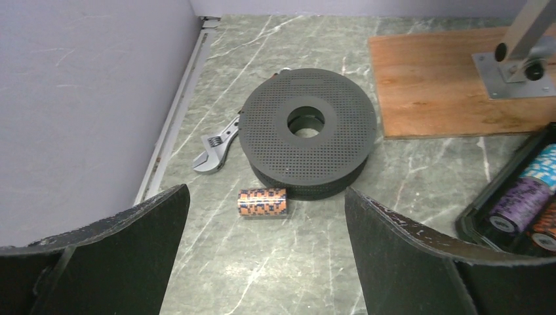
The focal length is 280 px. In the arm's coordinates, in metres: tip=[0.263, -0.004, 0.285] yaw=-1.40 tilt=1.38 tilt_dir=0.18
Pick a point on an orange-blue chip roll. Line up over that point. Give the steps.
Orange-blue chip roll: at (261, 203)
Going straight down, the gripper lands at: (290, 266)
Error right in the image: about -0.037 m
Error up in the image: about 0.078 m
Image right, in the arm's axes = (cos(yaw), sin(yaw)) = (cos(-1.40), sin(-1.40)) = (0.170, -0.985)
Image up, in the arm's axes = (-sin(yaw), cos(yaw)) = (0.985, 0.170)
Move = error right * image right + error up * image up = -0.037 * (0.170, -0.985) + 0.078 * (0.985, 0.170) = (0.071, 0.050) m
Goal = tip + move = (0.263, -0.004) + (0.071, 0.050) = (0.334, 0.046) m
Distance to move = sqrt(0.071^2 + 0.050^2) = 0.087 m
Lined up to begin with (within 0.02 m)? 0.087 >= 0.02, so no
